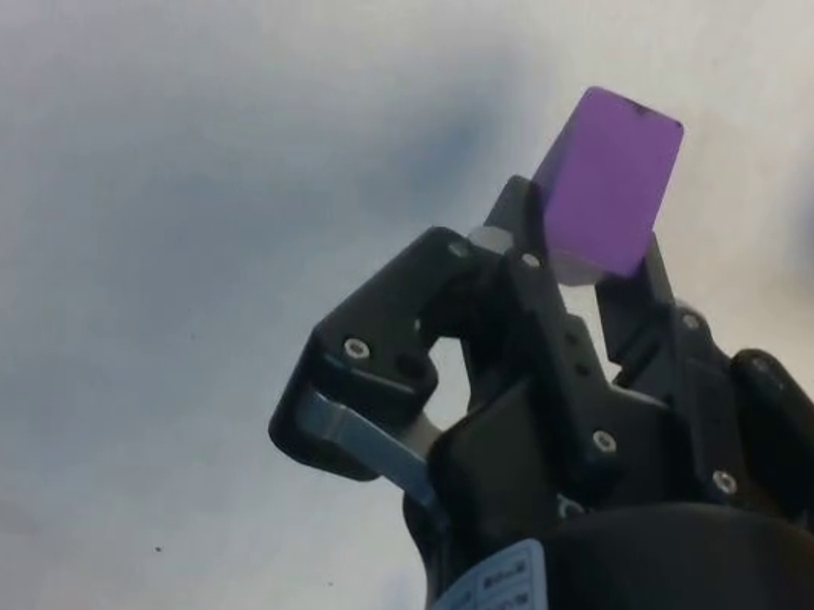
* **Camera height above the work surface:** 291 mm.
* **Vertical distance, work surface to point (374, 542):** 0 mm.
